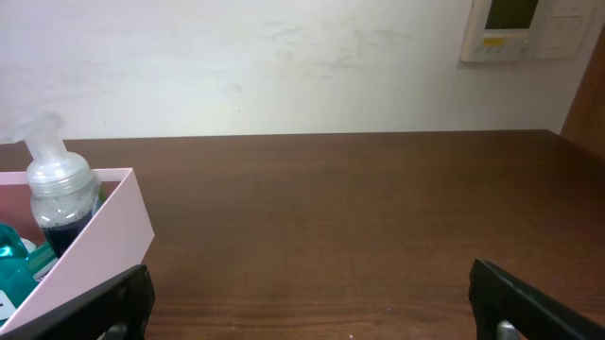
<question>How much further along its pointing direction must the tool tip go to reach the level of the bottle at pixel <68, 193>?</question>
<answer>Roughly 5.9 in.</answer>
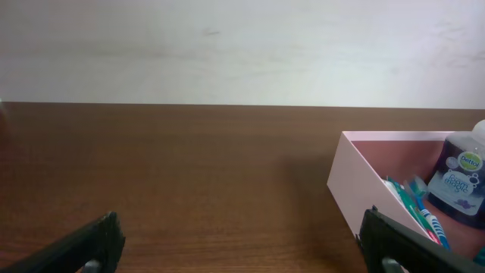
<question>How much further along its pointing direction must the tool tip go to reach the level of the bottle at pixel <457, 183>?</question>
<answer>Roughly 6.9 in.</answer>
